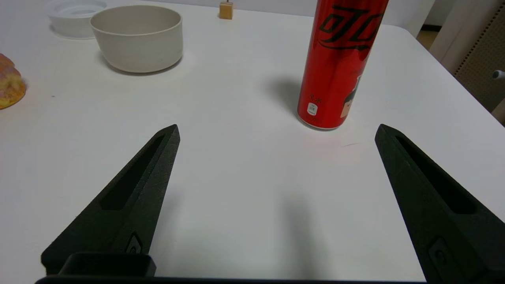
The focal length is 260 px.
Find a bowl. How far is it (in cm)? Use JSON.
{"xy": [130, 50], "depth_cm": 31.2}
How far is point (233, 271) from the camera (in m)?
0.17
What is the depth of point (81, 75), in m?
0.33
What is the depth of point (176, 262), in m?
0.17
